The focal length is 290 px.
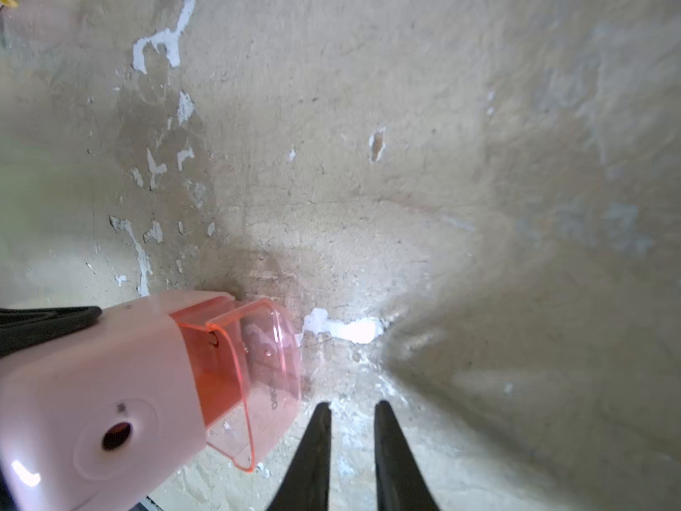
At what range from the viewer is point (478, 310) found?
8.9cm

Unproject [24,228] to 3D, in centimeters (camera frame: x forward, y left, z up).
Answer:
(32.6, 34.7, 2.8)

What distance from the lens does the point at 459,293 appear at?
92 millimetres

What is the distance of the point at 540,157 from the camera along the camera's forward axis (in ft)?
0.25

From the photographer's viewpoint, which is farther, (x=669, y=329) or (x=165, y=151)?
(x=165, y=151)

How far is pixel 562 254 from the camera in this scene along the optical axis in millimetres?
76

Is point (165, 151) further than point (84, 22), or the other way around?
point (84, 22)

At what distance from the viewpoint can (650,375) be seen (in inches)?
2.75

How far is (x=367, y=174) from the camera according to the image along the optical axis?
0.336 feet

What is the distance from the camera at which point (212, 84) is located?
0.14 m

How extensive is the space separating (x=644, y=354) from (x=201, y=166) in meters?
0.18

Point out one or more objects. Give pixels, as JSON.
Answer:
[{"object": "clear red tray", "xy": [261, 376]}]

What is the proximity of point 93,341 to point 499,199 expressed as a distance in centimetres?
13.5

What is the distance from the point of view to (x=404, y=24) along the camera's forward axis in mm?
88

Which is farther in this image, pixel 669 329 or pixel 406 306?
pixel 406 306

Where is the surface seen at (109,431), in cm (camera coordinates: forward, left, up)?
(9.4, 7.3, -5.2)

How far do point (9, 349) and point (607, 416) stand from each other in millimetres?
183

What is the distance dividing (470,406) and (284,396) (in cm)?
8.0
